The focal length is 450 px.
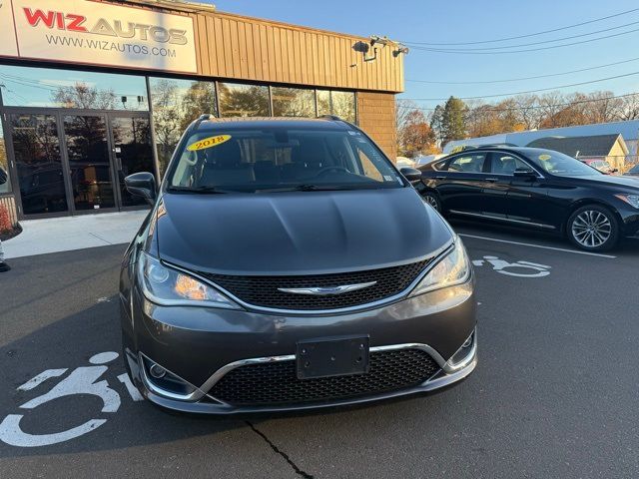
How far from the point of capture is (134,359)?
2184 millimetres

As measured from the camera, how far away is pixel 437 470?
6.81 ft

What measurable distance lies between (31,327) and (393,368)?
11.1ft

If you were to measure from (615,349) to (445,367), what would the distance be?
73.6 inches

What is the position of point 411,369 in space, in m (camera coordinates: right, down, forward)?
(0.44, 0.61, 2.12)

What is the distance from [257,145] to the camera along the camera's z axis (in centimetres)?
348

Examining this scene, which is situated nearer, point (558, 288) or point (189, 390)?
point (189, 390)

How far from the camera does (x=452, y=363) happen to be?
2.23m

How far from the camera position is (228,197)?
2766 mm

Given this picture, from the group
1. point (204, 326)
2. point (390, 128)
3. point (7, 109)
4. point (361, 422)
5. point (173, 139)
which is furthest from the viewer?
point (390, 128)

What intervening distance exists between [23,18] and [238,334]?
1036 centimetres

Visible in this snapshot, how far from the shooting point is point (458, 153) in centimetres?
831

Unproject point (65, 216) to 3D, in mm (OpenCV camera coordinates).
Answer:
(-5893, -544, 10414)

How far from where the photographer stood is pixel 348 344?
1.97 meters

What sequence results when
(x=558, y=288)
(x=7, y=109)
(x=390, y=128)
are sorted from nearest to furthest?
(x=558, y=288)
(x=7, y=109)
(x=390, y=128)

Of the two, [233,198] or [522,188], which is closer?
[233,198]

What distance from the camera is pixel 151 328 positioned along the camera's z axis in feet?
6.69

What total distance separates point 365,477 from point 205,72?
1123 centimetres

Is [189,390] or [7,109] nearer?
[189,390]

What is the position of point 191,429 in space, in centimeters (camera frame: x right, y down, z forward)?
(-68, 101, 239)

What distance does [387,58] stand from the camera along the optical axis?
48.4ft

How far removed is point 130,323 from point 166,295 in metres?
0.32

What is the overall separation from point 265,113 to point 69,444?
11.6 meters
